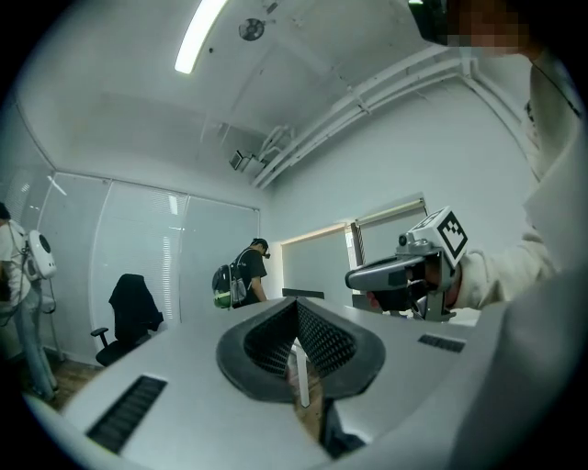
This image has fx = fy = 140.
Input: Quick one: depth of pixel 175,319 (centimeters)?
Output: 119.7 cm
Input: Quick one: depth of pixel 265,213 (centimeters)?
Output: 244.6 cm
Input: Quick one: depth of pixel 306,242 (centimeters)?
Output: 200.4 cm
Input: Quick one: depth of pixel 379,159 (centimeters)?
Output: 121.9 cm
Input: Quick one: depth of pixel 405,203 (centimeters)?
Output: 107.5 cm
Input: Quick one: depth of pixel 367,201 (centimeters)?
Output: 129.0 cm
